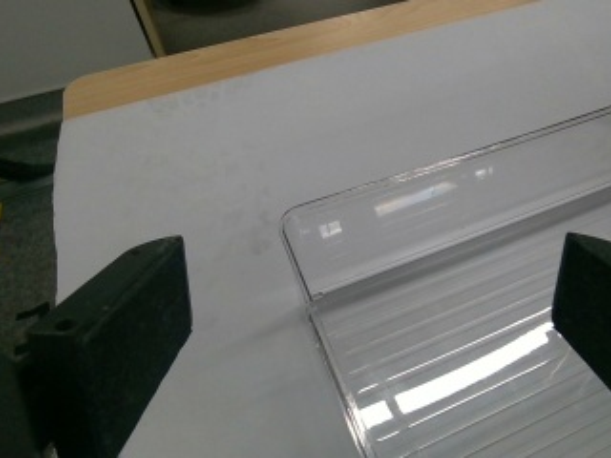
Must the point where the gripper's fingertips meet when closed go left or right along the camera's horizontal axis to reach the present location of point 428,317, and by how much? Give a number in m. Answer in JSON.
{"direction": "right", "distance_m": 0.051}

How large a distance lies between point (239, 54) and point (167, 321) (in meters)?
0.389

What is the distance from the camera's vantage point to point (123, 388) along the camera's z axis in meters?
0.071

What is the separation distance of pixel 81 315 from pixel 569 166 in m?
0.310

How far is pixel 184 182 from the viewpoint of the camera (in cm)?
29.9

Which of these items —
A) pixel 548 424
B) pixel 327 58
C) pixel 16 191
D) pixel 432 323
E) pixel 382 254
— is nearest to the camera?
pixel 548 424

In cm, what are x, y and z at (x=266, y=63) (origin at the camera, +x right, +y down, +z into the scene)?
(-3.8, -16.2, 40.8)

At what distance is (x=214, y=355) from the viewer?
221mm

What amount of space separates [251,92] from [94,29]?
1155mm

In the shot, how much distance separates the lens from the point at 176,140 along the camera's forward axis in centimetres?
32.7

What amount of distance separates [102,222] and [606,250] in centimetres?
28.2

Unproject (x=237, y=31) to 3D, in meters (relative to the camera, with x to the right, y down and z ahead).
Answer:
(-0.258, -0.756, 1.597)

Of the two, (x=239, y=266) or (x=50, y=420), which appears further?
(x=239, y=266)

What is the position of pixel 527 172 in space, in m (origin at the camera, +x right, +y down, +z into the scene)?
(0.154, -0.039, 0.278)

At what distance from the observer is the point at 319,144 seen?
0.312 m

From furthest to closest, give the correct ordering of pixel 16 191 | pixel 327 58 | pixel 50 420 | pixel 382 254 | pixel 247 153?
pixel 16 191, pixel 327 58, pixel 247 153, pixel 382 254, pixel 50 420

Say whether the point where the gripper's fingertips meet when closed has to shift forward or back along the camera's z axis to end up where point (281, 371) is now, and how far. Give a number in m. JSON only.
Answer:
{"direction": "forward", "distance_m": 0.100}

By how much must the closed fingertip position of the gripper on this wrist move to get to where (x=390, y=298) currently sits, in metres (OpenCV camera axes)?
(0.032, 0.032, 0.118)

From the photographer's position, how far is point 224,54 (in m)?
0.421

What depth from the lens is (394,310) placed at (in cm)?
22.7

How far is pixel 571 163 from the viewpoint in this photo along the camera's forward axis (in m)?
0.279

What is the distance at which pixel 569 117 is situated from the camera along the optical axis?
30.8cm

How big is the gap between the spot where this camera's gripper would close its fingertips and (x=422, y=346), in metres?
0.123

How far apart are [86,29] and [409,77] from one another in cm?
122.9

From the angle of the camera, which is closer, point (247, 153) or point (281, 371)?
point (281, 371)

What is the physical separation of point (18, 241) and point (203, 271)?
1.021 m

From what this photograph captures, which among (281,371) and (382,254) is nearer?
(281,371)
